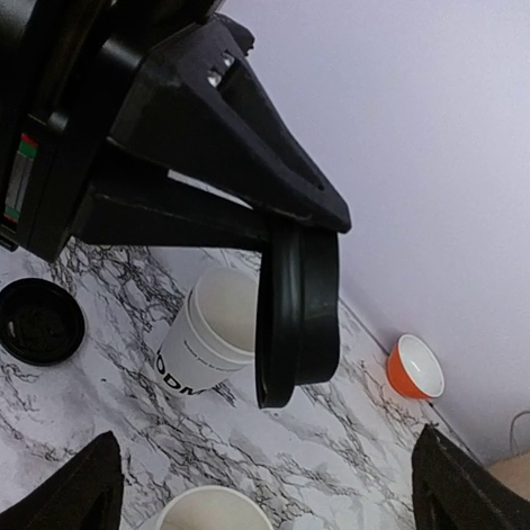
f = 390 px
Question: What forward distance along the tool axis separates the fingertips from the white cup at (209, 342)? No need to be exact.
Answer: 17 cm.

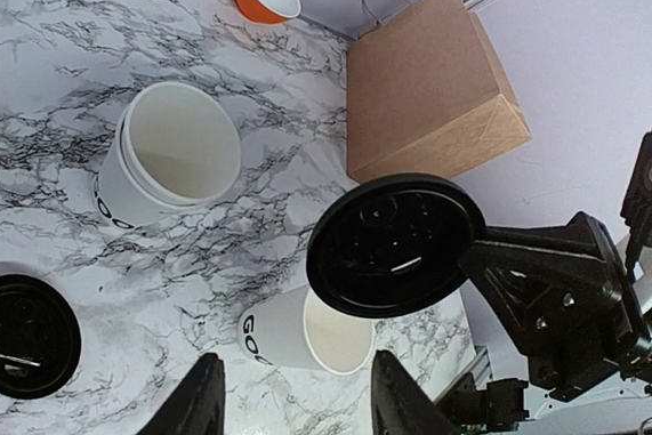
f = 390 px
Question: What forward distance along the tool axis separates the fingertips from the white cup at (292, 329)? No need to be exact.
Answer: 14 cm.

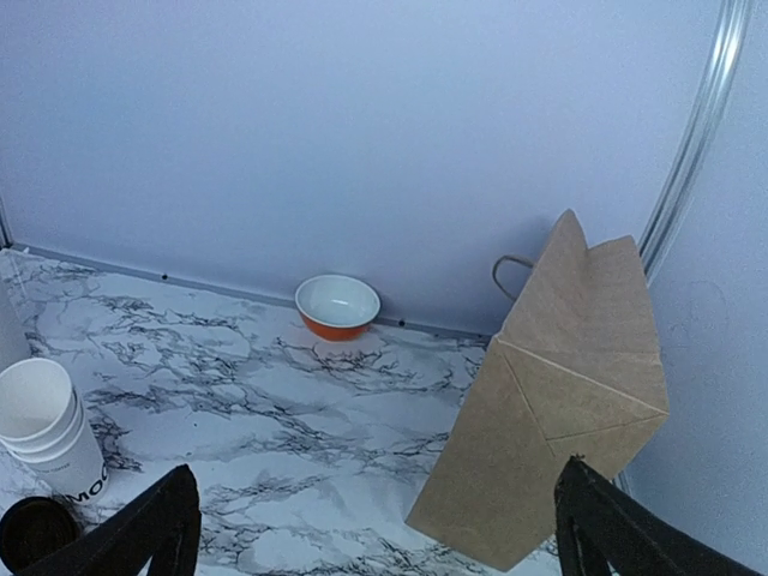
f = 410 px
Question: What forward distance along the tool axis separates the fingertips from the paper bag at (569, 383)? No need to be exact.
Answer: 11 cm.

